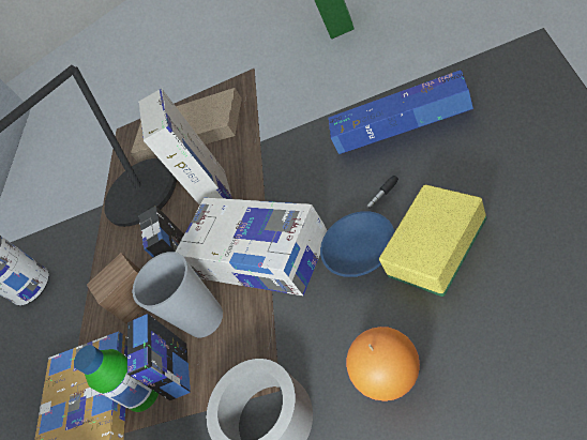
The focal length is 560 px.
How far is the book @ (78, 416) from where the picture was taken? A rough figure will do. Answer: It's 690 mm away.
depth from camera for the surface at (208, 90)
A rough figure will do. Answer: It's about 1063 mm away.
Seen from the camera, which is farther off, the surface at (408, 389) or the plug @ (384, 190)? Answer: Looks like the plug @ (384, 190).
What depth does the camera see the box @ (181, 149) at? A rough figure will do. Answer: About 737 mm from the camera.
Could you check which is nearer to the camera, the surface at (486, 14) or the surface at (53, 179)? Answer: The surface at (486, 14), I think.
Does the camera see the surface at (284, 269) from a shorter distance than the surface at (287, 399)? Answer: no
